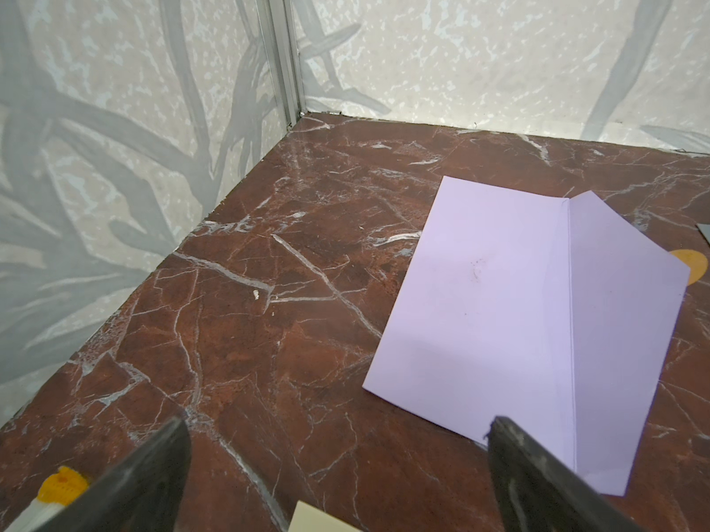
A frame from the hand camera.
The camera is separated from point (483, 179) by 30.6cm.
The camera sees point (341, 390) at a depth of 17.9cm.
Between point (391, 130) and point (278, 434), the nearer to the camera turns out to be point (278, 434).
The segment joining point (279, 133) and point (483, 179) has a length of 29.9cm.
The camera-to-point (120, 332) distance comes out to 20.7cm.
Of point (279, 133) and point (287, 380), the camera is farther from point (279, 133).
